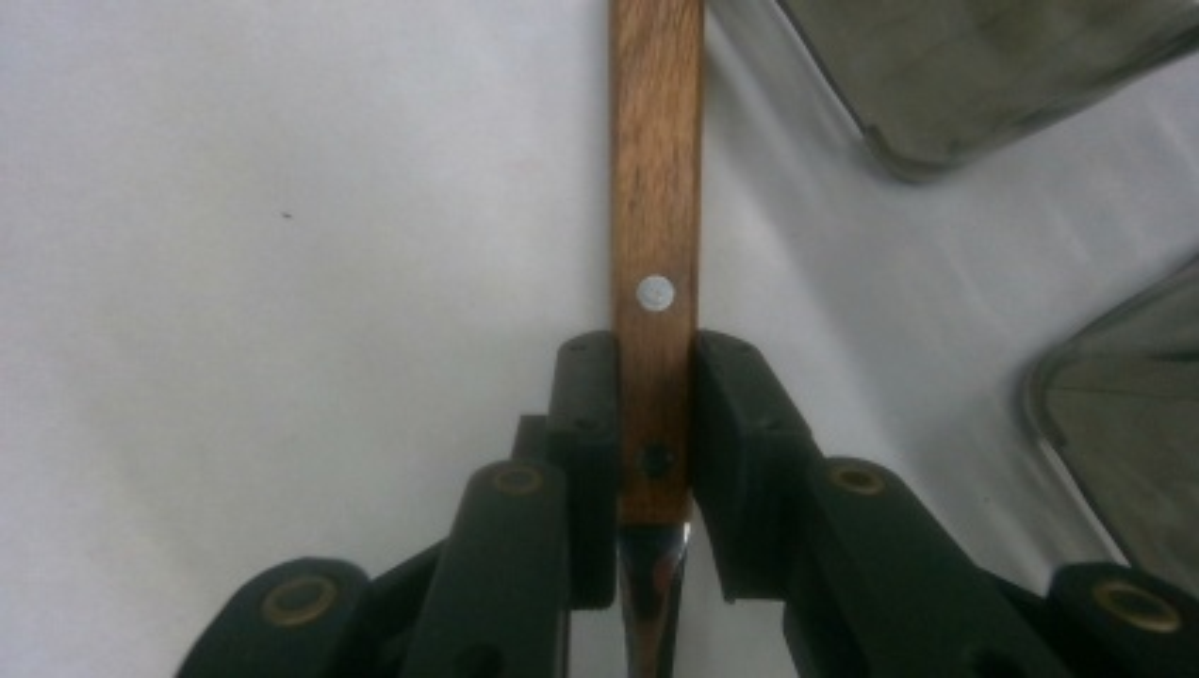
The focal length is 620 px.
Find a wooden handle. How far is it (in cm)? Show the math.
Pixel: (654, 29)
Edges: (612, 262), (697, 262)
Size in pixels = 697 - 612 = 85 px
True size ≈ 1.2 cm
Distance = focal length * true size / size in pixels = 620 * 1.2 / 85 = 8.8 cm
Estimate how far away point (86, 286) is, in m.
0.115
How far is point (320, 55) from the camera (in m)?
0.116
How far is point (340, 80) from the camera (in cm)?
11.5
